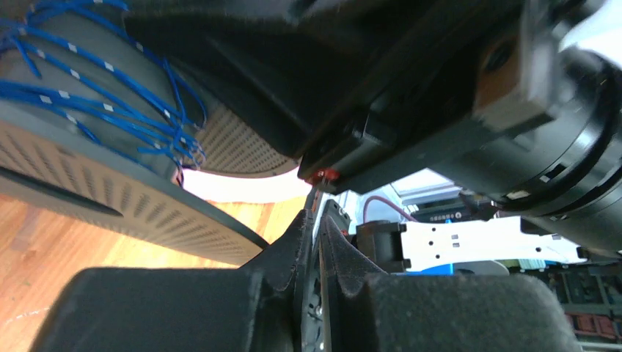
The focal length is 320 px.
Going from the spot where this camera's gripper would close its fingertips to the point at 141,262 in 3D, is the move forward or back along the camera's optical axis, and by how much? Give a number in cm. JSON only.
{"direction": "forward", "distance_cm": 15.3}

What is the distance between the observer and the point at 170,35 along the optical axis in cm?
10.8

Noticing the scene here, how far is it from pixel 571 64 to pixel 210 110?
131 mm

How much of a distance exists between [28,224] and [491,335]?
1.053ft

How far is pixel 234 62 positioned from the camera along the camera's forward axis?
0.11 m

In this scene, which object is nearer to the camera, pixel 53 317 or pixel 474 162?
pixel 53 317

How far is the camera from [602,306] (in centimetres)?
286.4

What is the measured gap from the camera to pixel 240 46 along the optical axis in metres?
0.10

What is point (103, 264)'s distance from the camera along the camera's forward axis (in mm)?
277

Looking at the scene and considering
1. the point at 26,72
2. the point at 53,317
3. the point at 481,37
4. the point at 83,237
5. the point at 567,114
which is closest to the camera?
the point at 53,317

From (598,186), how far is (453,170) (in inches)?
1.77

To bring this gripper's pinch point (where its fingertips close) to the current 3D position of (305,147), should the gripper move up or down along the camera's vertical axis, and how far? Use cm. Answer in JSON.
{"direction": "up", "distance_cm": 3.1}

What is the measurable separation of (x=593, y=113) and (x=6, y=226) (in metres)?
0.34

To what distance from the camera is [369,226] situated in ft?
1.47

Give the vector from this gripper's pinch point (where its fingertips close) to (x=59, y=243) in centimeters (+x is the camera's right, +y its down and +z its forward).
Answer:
(-20.9, 3.4, 10.6)

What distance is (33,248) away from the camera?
0.24 m

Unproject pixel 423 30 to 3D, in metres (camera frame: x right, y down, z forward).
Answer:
(0.021, -0.029, 0.061)

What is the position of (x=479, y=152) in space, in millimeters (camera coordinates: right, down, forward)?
(45, -7, 88)

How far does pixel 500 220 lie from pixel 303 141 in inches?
13.84

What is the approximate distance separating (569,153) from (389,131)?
2.03 inches

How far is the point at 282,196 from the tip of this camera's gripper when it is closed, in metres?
0.31

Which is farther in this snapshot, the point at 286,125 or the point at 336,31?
the point at 286,125

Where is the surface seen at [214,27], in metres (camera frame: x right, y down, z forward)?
(-0.032, -0.047, 0.098)

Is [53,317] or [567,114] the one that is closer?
[53,317]

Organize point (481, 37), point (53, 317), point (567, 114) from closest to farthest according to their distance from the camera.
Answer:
1. point (53, 317)
2. point (481, 37)
3. point (567, 114)

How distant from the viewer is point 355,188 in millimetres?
117

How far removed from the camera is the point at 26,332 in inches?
9.05
